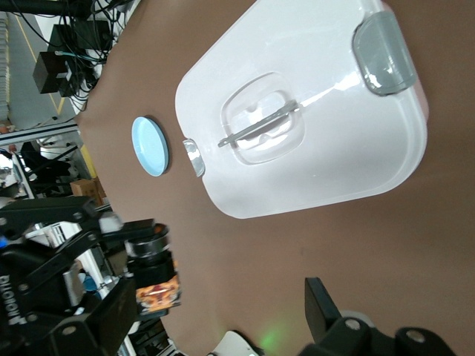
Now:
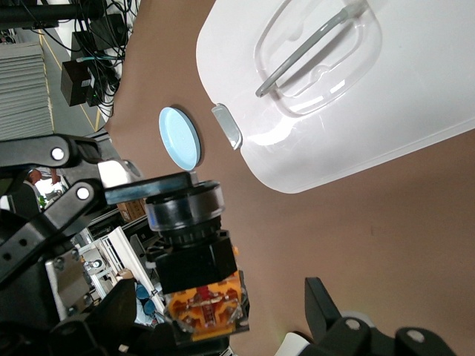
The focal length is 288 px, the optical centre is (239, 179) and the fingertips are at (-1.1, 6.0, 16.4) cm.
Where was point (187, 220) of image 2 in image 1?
[150, 253]
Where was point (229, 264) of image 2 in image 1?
[171, 272]
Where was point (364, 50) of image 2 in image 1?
[294, 133]
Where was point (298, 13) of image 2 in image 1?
[255, 94]
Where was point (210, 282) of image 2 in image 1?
[161, 282]
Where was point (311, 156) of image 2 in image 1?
[255, 194]
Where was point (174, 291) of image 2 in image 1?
[141, 287]
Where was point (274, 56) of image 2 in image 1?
[235, 117]
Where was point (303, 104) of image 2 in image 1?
[252, 156]
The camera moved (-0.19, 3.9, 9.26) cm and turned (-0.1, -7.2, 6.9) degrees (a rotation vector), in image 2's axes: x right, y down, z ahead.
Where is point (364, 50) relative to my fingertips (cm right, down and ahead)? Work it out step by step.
In image 1: (294, 133)
Lens distortion: small
Without the rotation = (294, 133) rotated by (0.1, 7.2, -6.9) degrees = (326, 122)
Parallax in y = 122 - 50 = 72 px
Pixels from centre = 122 - 179 = -57 px
Depth = (focal length * move down - pixels from centre * move ahead) / parallax = (288 * 3.9 - (-57) * 9.26) / 72 = (1123.2 - (-527.82)) / 72 = 1651.02 / 72 = 22.9 cm
Right of the camera = (x - centre x) * depth / focal length = (364 - 239) * 22.9 / 288 = 9.9 cm
Down from the camera = (y - centre y) * depth / focal length = (50 - 179) * 22.9 / 288 = -10.3 cm
From the fingertips = (right, down, depth) - fingertips = (9.9, -10.3, 22.9) - (-1.1, 6.0, 16.4) = (11.0, -16.3, 6.5) cm
Would closing now pinch that exact spot? no
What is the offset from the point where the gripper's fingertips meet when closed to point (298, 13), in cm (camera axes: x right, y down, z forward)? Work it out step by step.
In image 1: (255, 94)
Lens distortion: small
Without the rotation = (255, 94) rotated by (0.1, 7.2, -6.9) degrees = (281, 89)
Parallax in y = 89 - 13 = 76 px
Pixels from centre = 89 - 179 = -90 px
Depth = (focal length * move down - pixels from centre * move ahead) / parallax = (288 * 3.9 - (-90) * 9.26) / 76 = (1123.2 - (-833.4)) / 76 = 1956.6 / 76 = 25.7 cm
Right of the camera: about 5.4 cm
Down from the camera: about -14.9 cm
From the fingertips = (right, down, depth) - fingertips = (5.4, -14.9, 25.7) - (-1.1, 6.0, 16.4) = (6.5, -20.9, 9.3) cm
Would closing now pinch that exact spot? no
